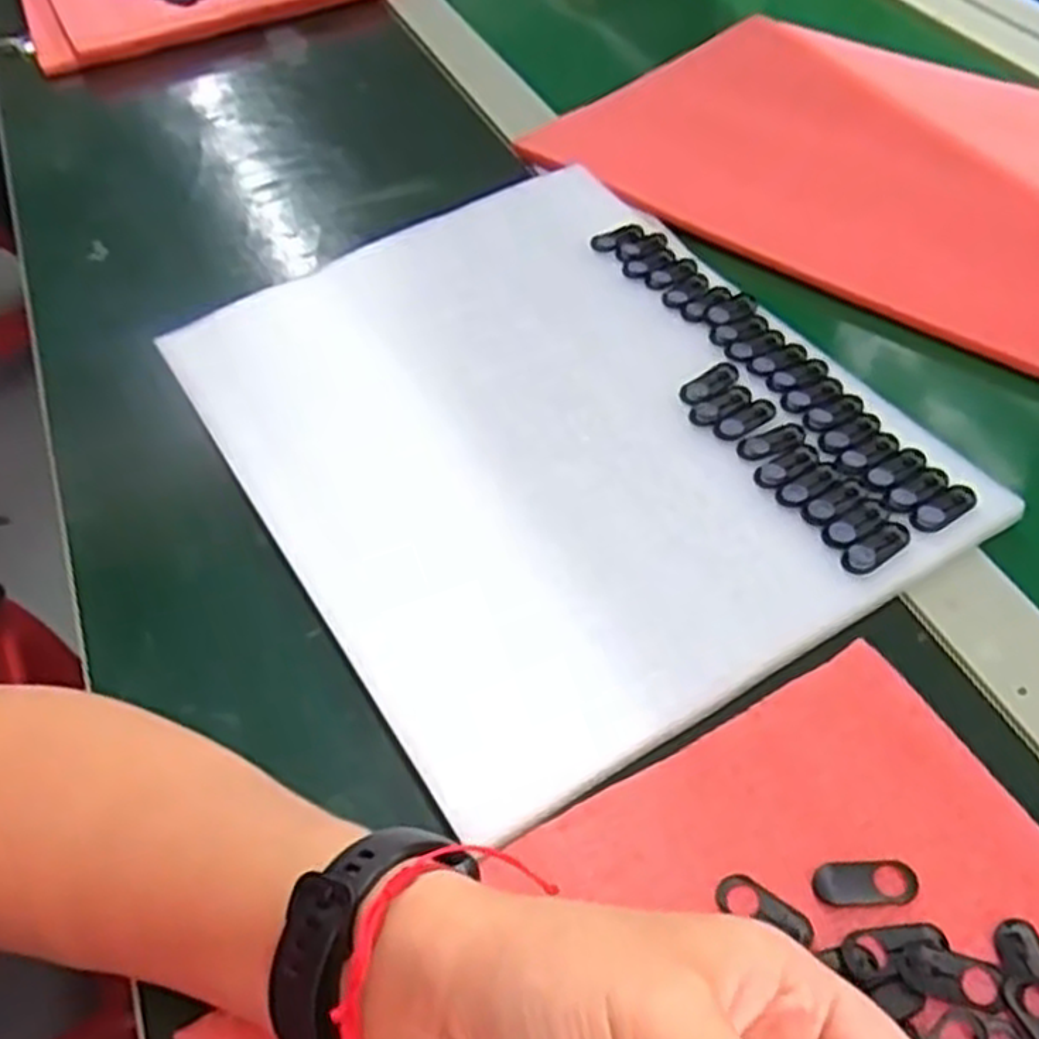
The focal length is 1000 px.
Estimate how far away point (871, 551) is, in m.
0.389
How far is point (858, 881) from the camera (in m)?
0.310
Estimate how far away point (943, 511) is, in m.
0.401
